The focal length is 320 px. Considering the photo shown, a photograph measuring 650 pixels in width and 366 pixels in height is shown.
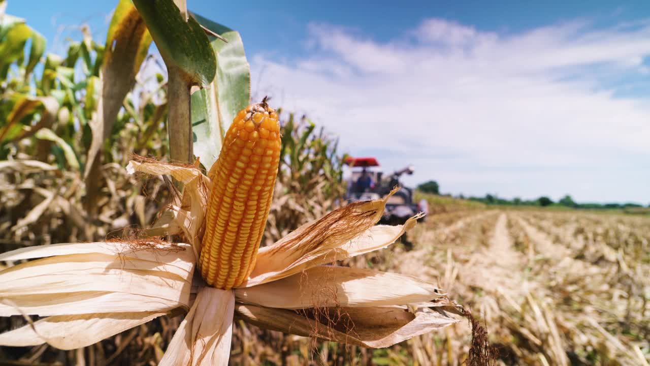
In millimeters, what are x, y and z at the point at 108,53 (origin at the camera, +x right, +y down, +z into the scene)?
(-788, -473, 1172)

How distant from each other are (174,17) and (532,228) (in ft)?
78.1

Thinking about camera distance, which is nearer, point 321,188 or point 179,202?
point 179,202

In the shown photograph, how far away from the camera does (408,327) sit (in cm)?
93

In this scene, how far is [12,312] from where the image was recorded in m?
0.69

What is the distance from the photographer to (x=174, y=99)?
2.82 ft

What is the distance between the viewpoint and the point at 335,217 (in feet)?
3.14

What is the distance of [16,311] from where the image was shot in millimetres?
679

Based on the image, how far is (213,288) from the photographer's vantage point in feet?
3.04

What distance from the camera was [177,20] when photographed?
2.59ft

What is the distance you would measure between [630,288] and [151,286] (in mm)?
5375

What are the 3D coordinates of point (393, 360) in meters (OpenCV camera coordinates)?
(0.56, 1.46, 2.65)

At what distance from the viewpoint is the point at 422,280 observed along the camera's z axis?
99cm

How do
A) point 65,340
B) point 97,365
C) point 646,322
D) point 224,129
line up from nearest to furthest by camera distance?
point 65,340 → point 224,129 → point 97,365 → point 646,322

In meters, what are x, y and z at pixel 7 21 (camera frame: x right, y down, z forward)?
(-2.01, -1.02, 2.03)

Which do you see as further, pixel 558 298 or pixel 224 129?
pixel 558 298

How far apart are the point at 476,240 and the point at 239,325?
11.6m

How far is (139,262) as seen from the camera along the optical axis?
33.9 inches

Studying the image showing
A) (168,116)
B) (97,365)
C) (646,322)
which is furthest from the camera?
(646,322)

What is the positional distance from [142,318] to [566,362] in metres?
3.18

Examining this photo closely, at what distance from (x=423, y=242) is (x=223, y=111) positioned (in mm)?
8608

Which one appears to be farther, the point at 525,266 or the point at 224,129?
the point at 525,266

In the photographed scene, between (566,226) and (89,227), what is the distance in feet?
77.8
